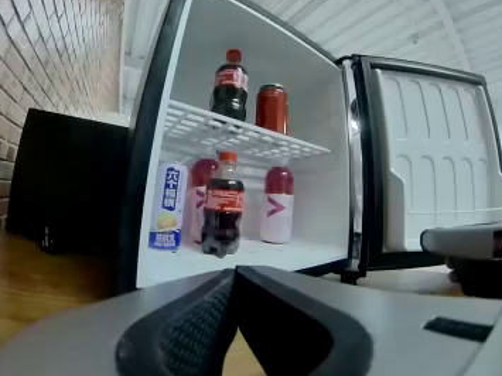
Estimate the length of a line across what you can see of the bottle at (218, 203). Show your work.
True size ~ 5.4 cm
Edge pixels: (205, 202), (242, 206)
Apparent size = sqrt((242 - 205)**2 + (206 - 202)**2) = 37 px
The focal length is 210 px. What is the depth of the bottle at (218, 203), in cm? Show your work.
Distance = focal length * true size / apparent size = 210 * 5.4 / 37 = 30.6 cm
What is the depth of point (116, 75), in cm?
242.0
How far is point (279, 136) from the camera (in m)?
0.371
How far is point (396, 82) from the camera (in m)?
0.394
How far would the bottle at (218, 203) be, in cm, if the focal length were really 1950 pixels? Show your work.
Distance = focal length * true size / apparent size = 1950 * 5.4 / 37 = 284.6 cm
